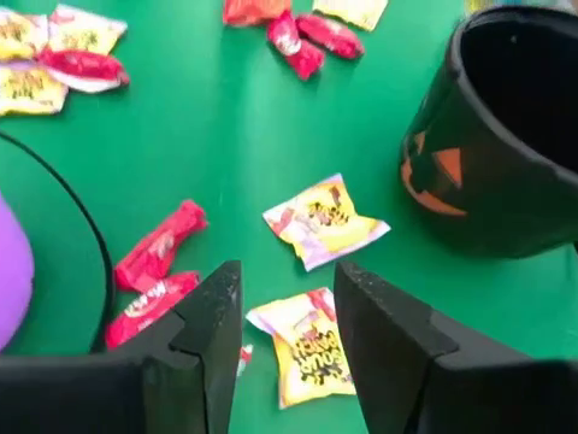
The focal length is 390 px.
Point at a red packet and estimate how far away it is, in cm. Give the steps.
Pixel: (143, 267)
Opposite edges: (123, 287), (201, 209)
Span in pixels = sqrt((201 - 123)^2 + (287 - 209)^2) = 110 px
True span: about 8.5 cm
Distance from the camera = focal length * true span / span in pixels = 390 * 8.5 / 110 = 30.1 cm
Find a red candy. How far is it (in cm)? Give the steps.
Pixel: (148, 308)
Opposite edges: (106, 340), (194, 272)
Span in pixels = sqrt((194 - 106)^2 + (340 - 272)^2) = 111 px
True span: about 7.5 cm
Distance from the camera = focal length * true span / span in pixels = 390 * 7.5 / 111 = 26.4 cm
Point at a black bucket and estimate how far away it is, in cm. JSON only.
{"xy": [520, 145], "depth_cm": 21.9}
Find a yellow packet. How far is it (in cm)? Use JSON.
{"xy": [19, 89], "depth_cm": 36.8}
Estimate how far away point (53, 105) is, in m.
0.36
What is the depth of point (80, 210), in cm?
32.2
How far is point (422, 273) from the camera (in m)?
0.33
